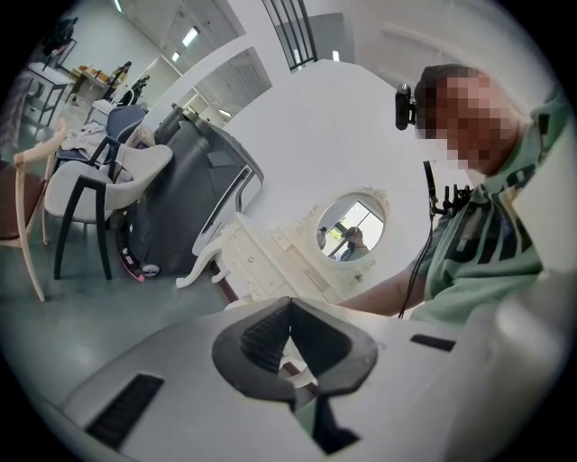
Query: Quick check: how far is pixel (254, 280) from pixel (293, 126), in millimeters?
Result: 1560 millimeters
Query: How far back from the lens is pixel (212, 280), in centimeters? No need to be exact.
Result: 124 centimeters
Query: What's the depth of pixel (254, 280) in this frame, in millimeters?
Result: 681 millimeters
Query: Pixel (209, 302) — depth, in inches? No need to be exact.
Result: 39 inches
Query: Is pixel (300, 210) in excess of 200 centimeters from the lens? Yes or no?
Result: no
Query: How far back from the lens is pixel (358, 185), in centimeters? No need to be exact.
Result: 98 centimeters
